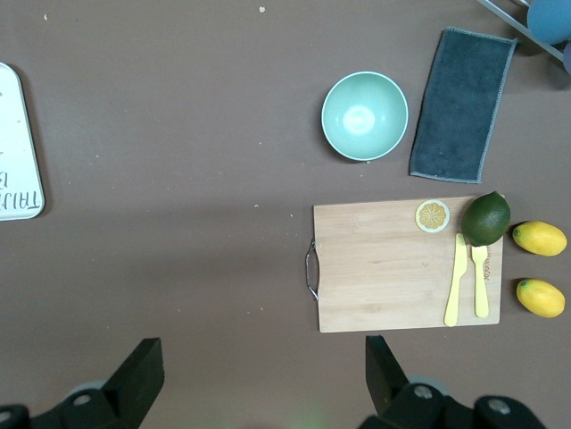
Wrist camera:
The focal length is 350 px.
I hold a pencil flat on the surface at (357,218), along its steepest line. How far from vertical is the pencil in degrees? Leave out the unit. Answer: 89
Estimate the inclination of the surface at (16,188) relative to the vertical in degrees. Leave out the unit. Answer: 88
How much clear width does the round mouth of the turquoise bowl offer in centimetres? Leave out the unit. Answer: 12.5
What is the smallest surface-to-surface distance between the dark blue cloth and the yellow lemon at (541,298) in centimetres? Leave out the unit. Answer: 18.5
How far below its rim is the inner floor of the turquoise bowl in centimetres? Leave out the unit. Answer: 3.4
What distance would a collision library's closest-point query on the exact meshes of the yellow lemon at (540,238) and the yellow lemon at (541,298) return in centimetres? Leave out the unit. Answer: 4.6
